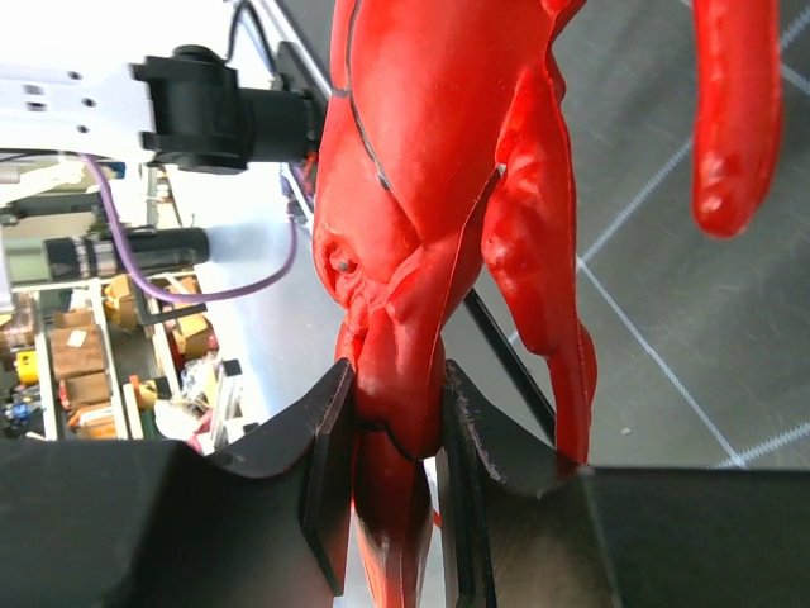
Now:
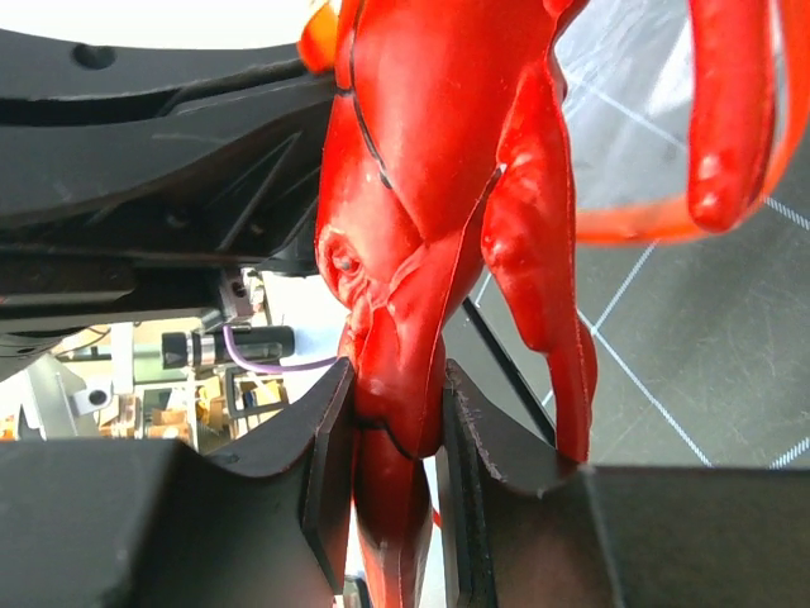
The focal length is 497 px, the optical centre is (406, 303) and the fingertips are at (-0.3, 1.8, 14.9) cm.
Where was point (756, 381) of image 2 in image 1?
[787, 341]
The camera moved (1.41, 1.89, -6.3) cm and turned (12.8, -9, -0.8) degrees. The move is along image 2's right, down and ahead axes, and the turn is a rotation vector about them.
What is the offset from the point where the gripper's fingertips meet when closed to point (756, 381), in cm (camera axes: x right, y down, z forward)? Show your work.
Same point in image 1: (787, 341)
Lens distortion: small
Without the rotation = (787, 341) rotated by (-12.8, 9, 0.8) degrees = (953, 480)
Shift in x = 953 − 756 = 197 px
Pixels from centre = 953 − 406 = 547 px
Depth = (focal length × move right − pixels from centre × move ahead) / shift = (497 × 1.41 − 547 × (-6.3)) / 197 = (700.77 − (-3446.1)) / 197 = 4146.87 / 197 = 21.1 cm
Right of the camera ≈ 15.0 cm
Down from the camera ≈ 3.4 cm
Offset = (right, down, depth) − fingertips = (15.0, 3.4, 21.1) − (-0.3, 1.8, 14.9) = (15.3, 1.6, 6.2) cm
Between the fingers? no
